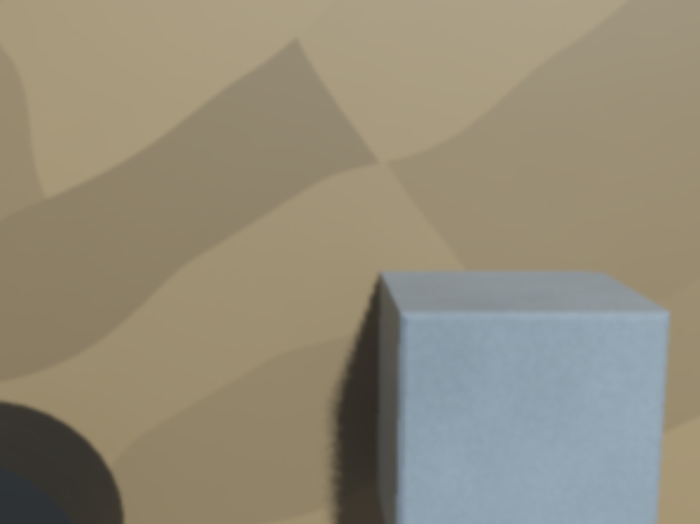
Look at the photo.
greater camera distance (point (373, 253), the block at (518, 419)) ... Point (373, 253).
range to point (382, 12) ... 0.180 m.
true distance the block at (518, 419) to point (38, 361) ... 0.079 m.
camera depth of point (38, 361) ... 0.186 m.
point (223, 258) depth value ... 0.185 m.
